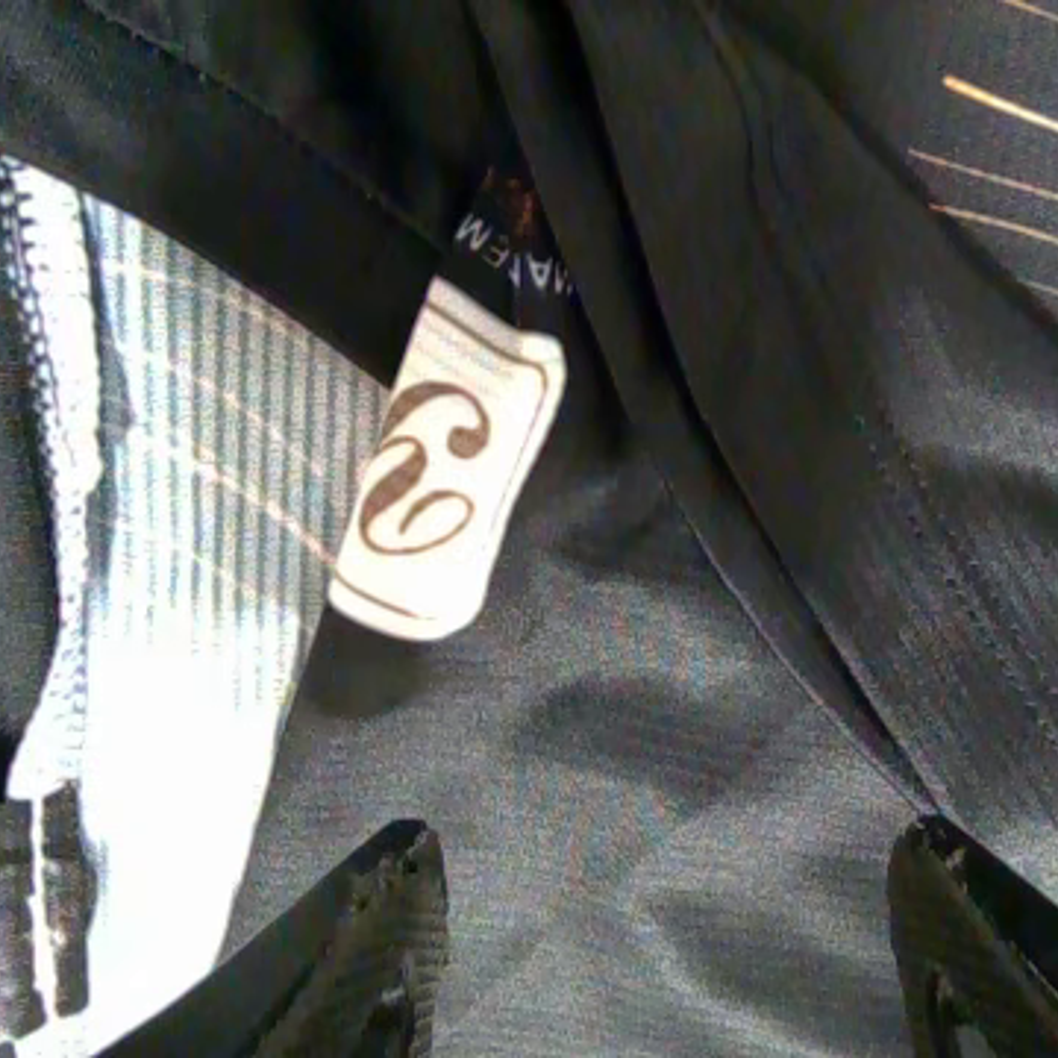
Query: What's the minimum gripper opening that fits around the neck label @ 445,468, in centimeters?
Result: roughly 1.6 centimeters
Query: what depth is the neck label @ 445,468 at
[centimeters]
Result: roughly 10.7 centimeters
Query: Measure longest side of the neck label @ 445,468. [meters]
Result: roughly 0.038 meters
